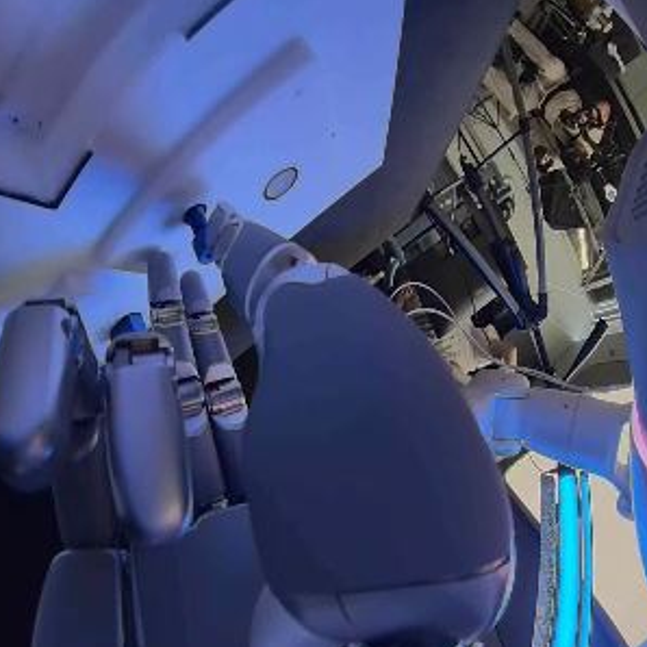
**Question:** Tell me how far into the scene point (187, 153) sits, measured from the camera. Give it in metres.
**Answer:** 0.094

**Question:** distance from camera to point (320, 237) (metres)?
**Answer:** 0.325

**Question:** distance from camera to point (415, 90) (metres)?
**Answer:** 0.174

